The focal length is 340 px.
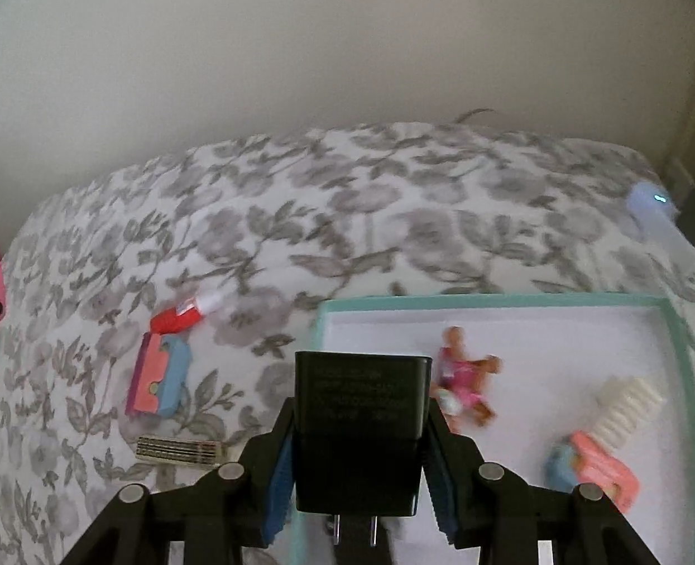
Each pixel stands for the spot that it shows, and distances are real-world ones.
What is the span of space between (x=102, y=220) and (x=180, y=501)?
0.55m

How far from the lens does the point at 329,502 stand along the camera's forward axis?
0.282 ft

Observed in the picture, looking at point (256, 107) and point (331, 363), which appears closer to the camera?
point (331, 363)

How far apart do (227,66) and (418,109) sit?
285 millimetres

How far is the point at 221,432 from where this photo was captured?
230mm

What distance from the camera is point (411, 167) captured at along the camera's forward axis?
1.201 feet

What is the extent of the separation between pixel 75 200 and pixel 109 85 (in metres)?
0.25

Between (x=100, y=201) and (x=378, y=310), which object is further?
(x=100, y=201)

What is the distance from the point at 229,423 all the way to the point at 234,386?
3.0cm

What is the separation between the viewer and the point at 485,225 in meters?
0.30

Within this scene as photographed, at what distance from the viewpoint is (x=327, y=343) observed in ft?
0.82

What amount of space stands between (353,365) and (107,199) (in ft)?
1.97

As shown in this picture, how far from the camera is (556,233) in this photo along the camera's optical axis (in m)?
0.28

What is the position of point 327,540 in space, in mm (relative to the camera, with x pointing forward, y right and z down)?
(174, -14, 164)

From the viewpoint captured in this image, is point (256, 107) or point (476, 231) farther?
point (256, 107)

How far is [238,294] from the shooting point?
30.1 cm

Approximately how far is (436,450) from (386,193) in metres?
0.30

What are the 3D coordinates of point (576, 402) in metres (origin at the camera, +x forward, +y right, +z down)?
(0.195, 0.164, 0.082)

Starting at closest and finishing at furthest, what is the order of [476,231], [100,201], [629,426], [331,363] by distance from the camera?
[331,363] < [629,426] < [476,231] < [100,201]

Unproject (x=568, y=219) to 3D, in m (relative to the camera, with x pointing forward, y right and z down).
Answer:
(0.293, 0.222, -0.070)

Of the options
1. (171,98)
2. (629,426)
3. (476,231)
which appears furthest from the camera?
(171,98)

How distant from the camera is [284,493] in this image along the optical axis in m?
0.07

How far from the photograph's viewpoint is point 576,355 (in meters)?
0.21
